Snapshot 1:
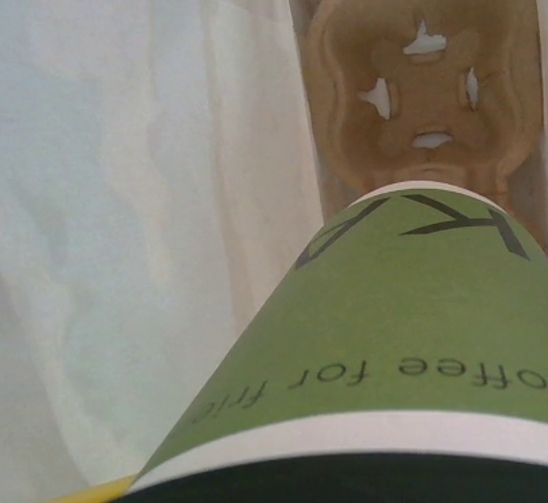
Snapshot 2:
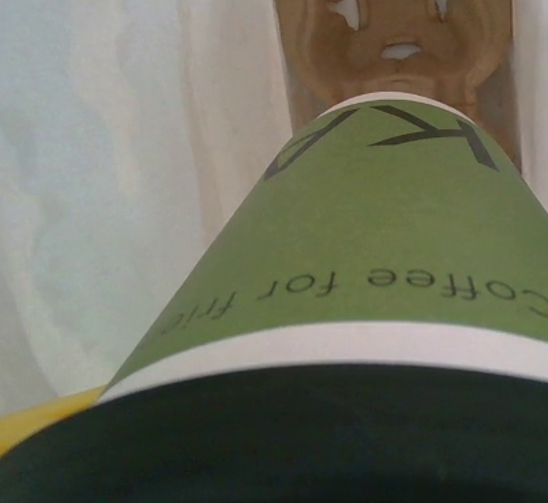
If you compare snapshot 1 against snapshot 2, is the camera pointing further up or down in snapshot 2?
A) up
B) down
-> B
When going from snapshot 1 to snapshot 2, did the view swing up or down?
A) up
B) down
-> B
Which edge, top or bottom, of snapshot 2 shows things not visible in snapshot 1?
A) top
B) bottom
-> B
